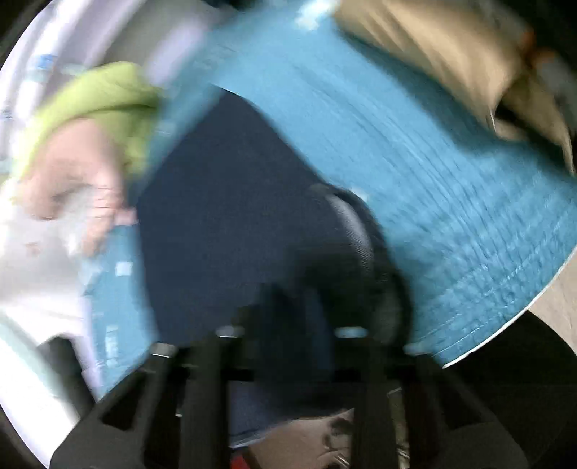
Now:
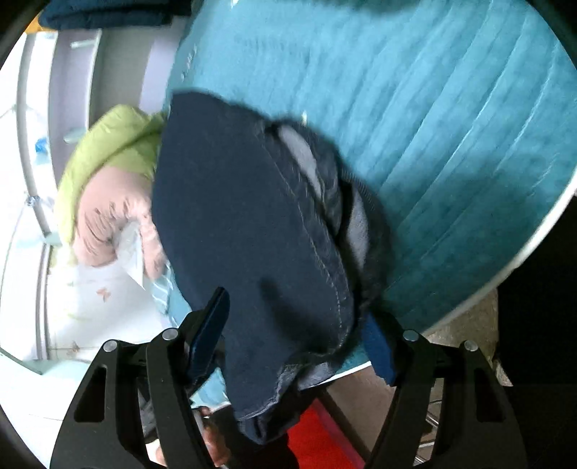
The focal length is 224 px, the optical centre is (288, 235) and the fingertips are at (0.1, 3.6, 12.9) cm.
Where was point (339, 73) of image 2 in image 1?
[405, 172]
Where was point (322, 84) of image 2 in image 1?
[386, 172]
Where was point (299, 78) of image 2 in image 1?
[361, 150]
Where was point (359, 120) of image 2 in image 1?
[410, 223]
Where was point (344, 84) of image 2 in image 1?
[407, 188]
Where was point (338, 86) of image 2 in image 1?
[401, 185]
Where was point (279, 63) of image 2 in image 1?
[344, 125]
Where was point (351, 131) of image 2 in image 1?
[400, 230]
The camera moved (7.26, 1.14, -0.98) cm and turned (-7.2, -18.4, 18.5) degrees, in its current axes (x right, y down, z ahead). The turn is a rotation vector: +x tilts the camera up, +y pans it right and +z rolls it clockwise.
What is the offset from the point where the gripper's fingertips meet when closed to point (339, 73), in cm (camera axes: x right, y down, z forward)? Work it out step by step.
In image 1: (405, 172)
Lens distortion: large, but it mostly cancels out here
Without the rotation = (405, 172) rotated by (7.2, 18.4, -18.5) degrees = (487, 59)
Disparity in x = 487 - 339 = 148 px
Pixels from centre = 487 - 288 = 199 px
Depth = (focal length · move right - pixels from centre · move ahead) / disparity = (224 · 7.26 - 199 · (-0.98)) / 148 = (1626.24 - (-195.02)) / 148 = 1821.26 / 148 = 12.3 cm
Right of the camera ≈ 3.5 cm
Down from the camera ≈ -11.2 cm
From the fingertips = (right, down, depth) - fingertips = (3.5, -11.2, 12.3) - (0.1, 3.6, 12.9) = (3.4, -14.8, -0.6) cm
Between the fingers? no
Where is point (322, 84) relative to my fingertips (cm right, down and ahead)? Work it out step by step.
In image 1: (386, 172)
Lens distortion: large, but it mostly cancels out here
Without the rotation = (386, 172) rotated by (7.2, 18.4, -18.5) degrees = (458, 73)
Disparity in x = 458 - 322 = 136 px
Pixels from centre = 458 - 288 = 170 px
Depth = (focal length · move right - pixels from centre · move ahead) / disparity = (224 · 7.26 - 170 · (-0.98)) / 136 = (1626.24 - (-166.6)) / 136 = 1792.84 / 136 = 13.2 cm
Right of the camera ≈ 2.4 cm
Down from the camera ≈ -10.7 cm
From the fingertips = (right, down, depth) - fingertips = (2.4, -10.7, 13.2) - (0.1, 3.6, 12.9) = (2.3, -14.3, 0.3) cm
Between the fingers? no
